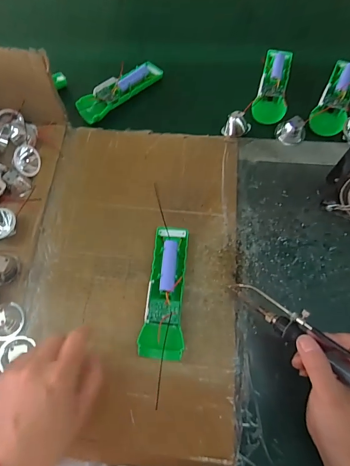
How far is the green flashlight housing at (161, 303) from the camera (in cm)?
38.0
